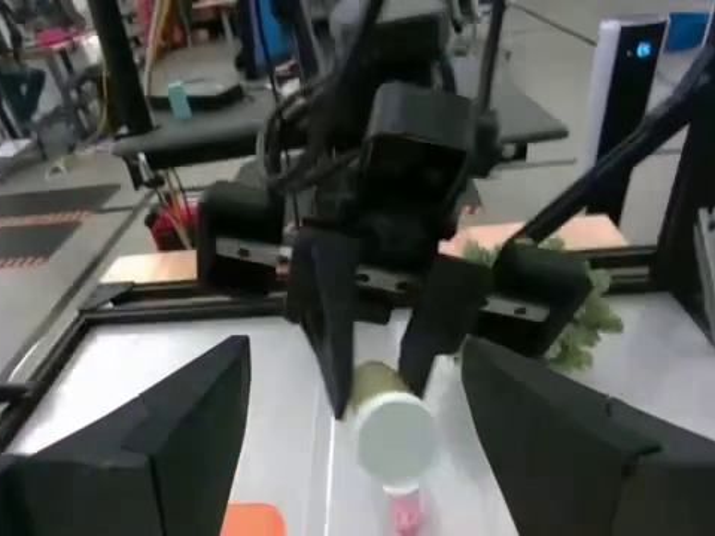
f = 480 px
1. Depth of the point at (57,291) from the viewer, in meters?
2.16
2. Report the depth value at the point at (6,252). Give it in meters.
2.51
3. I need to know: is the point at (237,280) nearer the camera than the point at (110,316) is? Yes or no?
yes
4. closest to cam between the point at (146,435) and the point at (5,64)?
point at (146,435)
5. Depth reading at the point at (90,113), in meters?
3.80
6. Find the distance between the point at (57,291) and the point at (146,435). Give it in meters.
2.52
